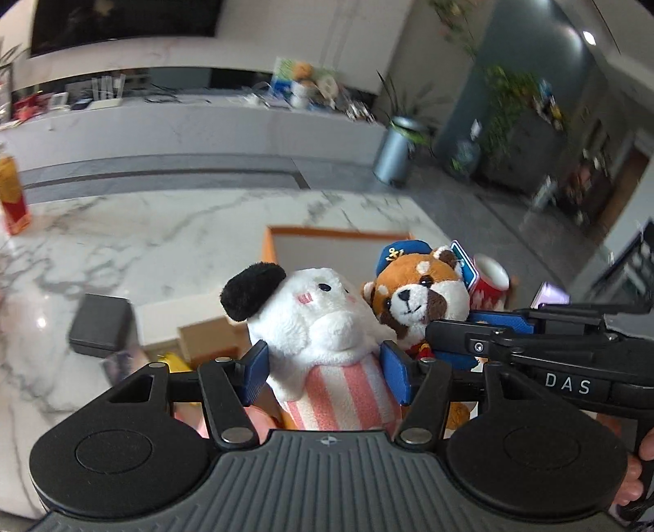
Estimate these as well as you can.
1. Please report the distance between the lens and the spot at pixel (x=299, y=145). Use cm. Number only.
176.2
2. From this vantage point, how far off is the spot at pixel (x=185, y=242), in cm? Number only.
44.9
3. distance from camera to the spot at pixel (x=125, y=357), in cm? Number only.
26.4
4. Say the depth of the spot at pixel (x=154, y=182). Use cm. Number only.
125.3
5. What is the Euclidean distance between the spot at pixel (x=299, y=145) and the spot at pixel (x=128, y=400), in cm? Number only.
188.3
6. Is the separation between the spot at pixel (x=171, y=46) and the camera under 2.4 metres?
yes
